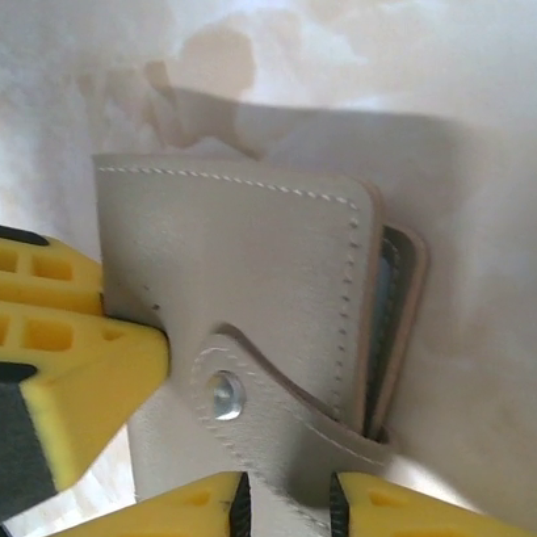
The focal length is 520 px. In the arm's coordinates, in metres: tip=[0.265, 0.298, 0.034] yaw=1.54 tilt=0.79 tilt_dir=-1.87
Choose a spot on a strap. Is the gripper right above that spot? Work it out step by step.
Strap: at (260, 416)
Spot straight below the gripper: (308, 486)
Gap right in the image ≈ -0.012 m
Gap up in the image ≈ 0.010 m
Image right, in the arm's axes = (cos(yaw), sin(yaw)) = (cos(1.54), sin(1.54)) = (0.031, 1.000)
Image up, in the arm's axes = (-sin(yaw), cos(yaw)) = (-1.000, 0.031)
Move = gap right × image right + gap up × image up = -0.012 × (0.031, 1.000) + 0.010 × (-1.000, 0.031) = (-0.010, -0.012) m
Target = tip + move = (0.265, 0.298) + (-0.010, -0.012) = (0.255, 0.286) m
Distance to move = √((-0.010)² + (-0.012)²) = 0.016 m
Lined up (within 0.02 m)? 0.016 < 0.02, so yes
